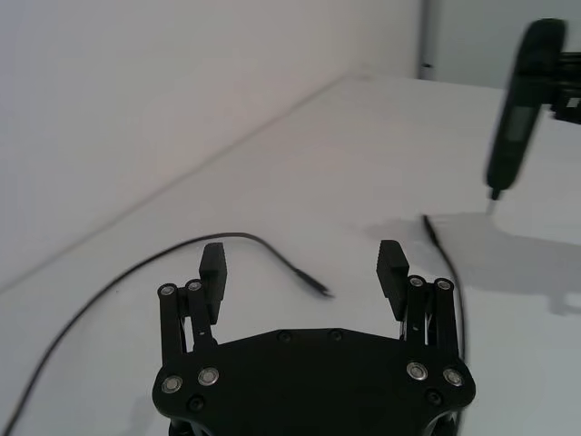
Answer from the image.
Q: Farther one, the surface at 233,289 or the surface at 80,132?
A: the surface at 80,132
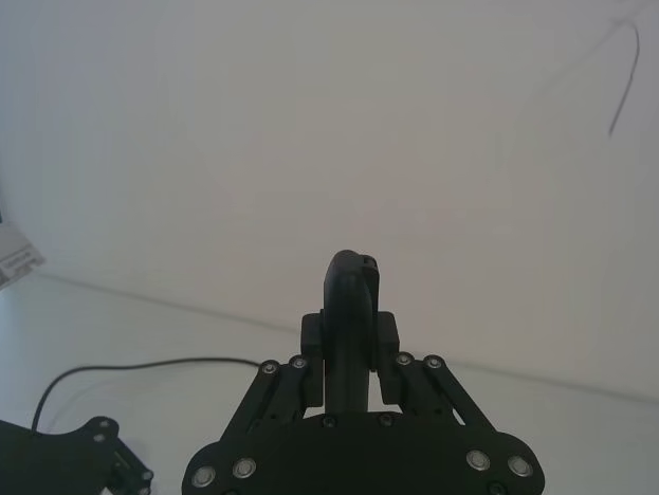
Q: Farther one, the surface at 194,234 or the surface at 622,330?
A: the surface at 194,234
